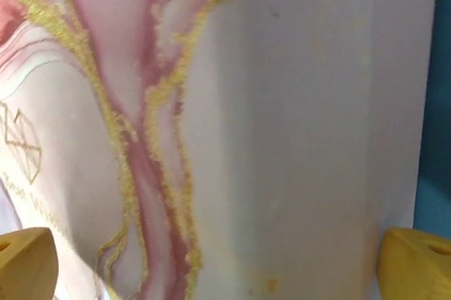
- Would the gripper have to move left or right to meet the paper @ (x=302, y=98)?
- To bring the tool in line with the paper @ (x=302, y=98), nudge it right.
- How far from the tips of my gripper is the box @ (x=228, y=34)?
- The distance from the fingertips to the box @ (x=228, y=34) is 6 centimetres.
